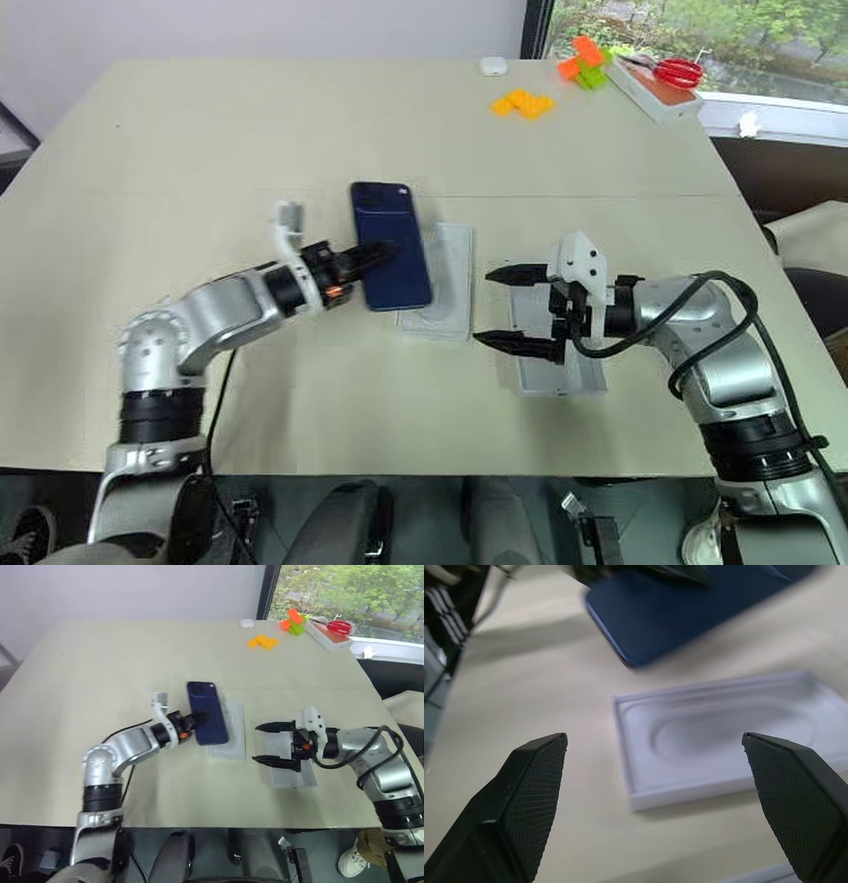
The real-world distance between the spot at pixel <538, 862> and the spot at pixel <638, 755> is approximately 11.8 centimeters.
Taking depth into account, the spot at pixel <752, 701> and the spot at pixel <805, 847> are 16.3 centimeters apart.
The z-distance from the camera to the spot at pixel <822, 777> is 6.5 centimeters.
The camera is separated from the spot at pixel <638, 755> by 18.4 centimeters.
